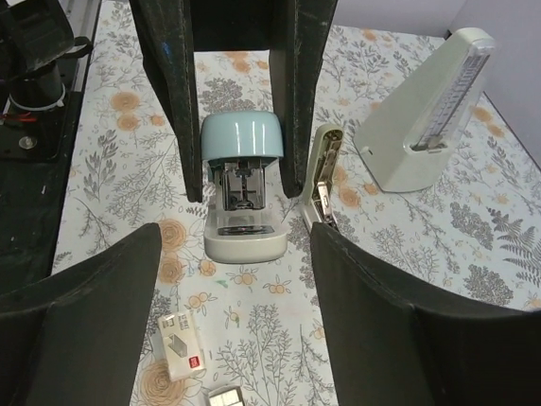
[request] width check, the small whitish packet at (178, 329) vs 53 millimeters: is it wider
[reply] nope
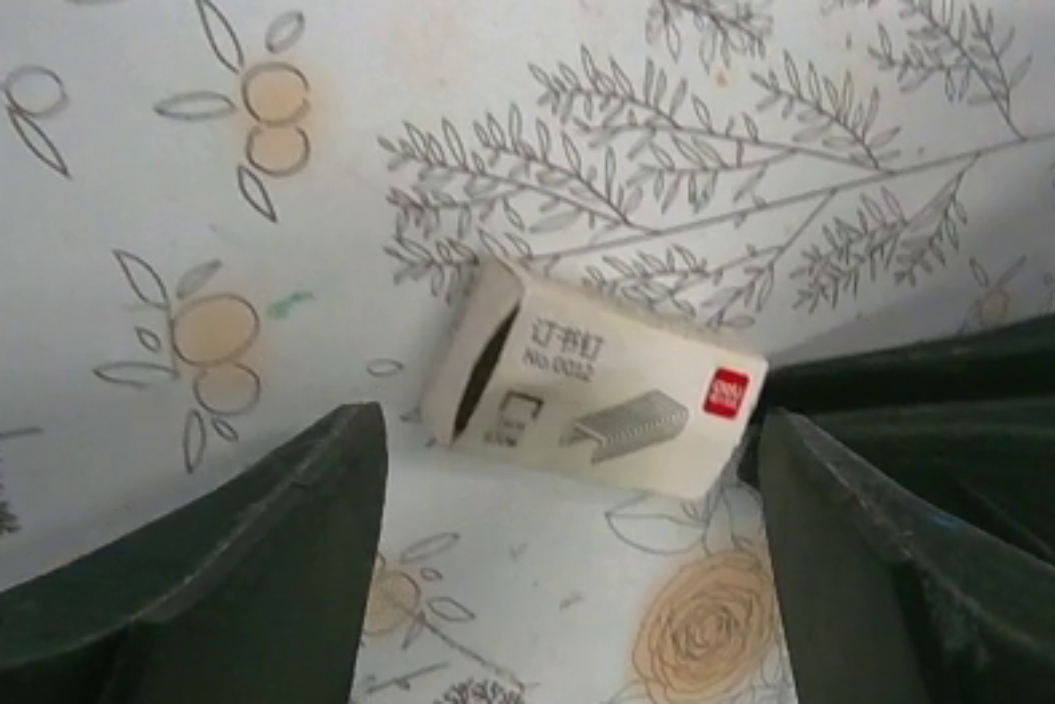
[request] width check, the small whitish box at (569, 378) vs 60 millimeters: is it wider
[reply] nope
